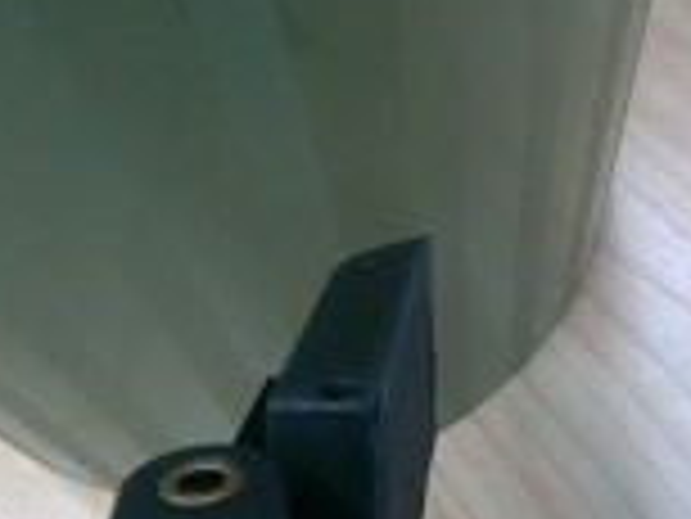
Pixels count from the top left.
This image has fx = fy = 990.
**Question:** Quick one: the point at x=210, y=264 or the point at x=38, y=20, which is farther out from the camera?
A. the point at x=210, y=264 B. the point at x=38, y=20
**Answer:** A

**Question:** Depth comparison between the point at x=2, y=358 and the point at x=187, y=11: which is farther?
A. the point at x=187, y=11 B. the point at x=2, y=358
**Answer:** B

**Question:** How far does the point at x=395, y=74 sit from the point at x=38, y=20?
A. 3 centimeters B. 5 centimeters C. 9 centimeters
**Answer:** A

**Question:** How far is the point at x=250, y=313 beyond the point at x=395, y=74 as seen from the camera?
A. 10 centimeters B. 3 centimeters C. 17 centimeters D. 6 centimeters
**Answer:** B

**Question:** How far does the camera sit from the point at x=304, y=480?
A. 5 centimeters B. 8 centimeters
**Answer:** B

**Question:** Length of the straight line joining the point at x=187, y=11 and the point at x=304, y=480?
A. 6 centimeters B. 4 centimeters
**Answer:** B

